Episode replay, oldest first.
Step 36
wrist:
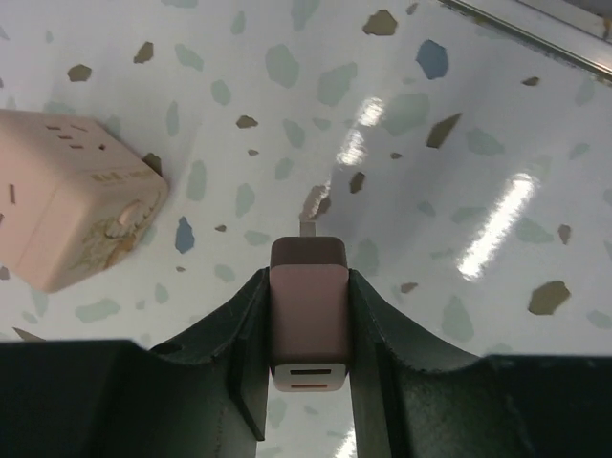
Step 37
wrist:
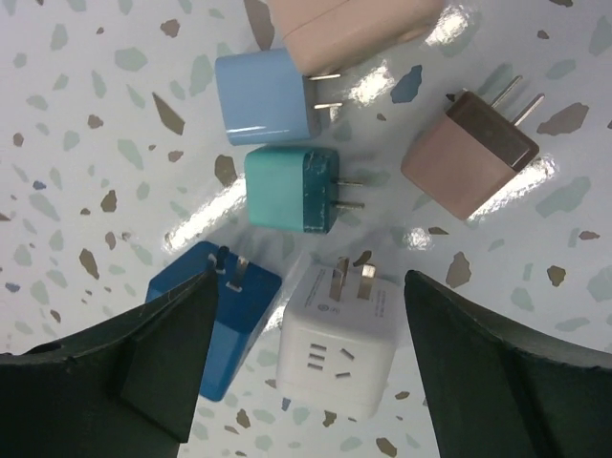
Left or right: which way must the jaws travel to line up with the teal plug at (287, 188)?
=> left
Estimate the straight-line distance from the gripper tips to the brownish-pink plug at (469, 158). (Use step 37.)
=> around 0.086 m
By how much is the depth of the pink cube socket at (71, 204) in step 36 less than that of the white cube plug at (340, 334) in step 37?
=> 0.036 m
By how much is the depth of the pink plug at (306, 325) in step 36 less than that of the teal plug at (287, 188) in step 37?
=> 0.066 m
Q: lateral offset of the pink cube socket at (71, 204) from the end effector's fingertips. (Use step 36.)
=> left by 0.090 m
